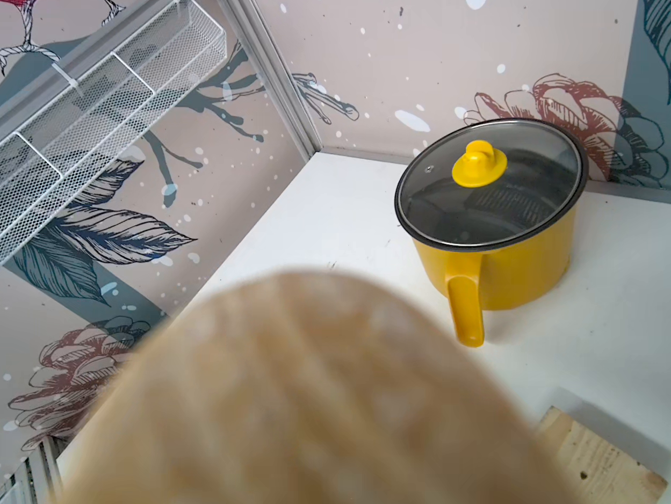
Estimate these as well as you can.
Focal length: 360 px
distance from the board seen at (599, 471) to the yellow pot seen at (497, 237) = 0.181 m
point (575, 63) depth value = 0.426 m
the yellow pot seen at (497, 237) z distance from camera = 0.326 m
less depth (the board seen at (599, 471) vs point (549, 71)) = The board seen at (599, 471)
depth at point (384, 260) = 0.527 m
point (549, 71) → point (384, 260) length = 0.284 m
